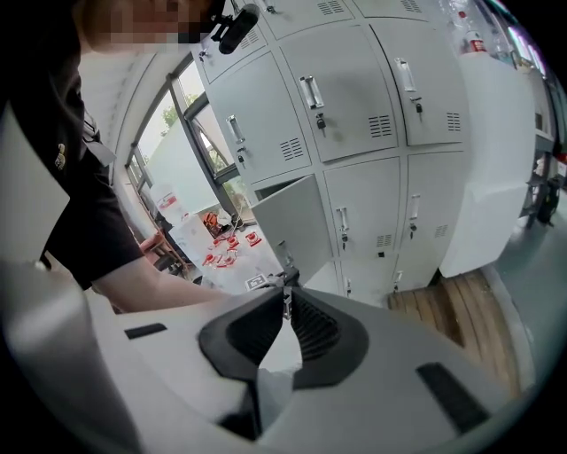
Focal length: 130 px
1. From the camera's point of view, which is nearer: point <203, 265> or the open door at pixel <298, 226>?
The open door at pixel <298, 226>.
2. Does the camera see point <217, 172> at a greater distance than point <247, 165>?
Yes.
3. Is point <249, 144> more in the foreground than point <382, 139>?
No.
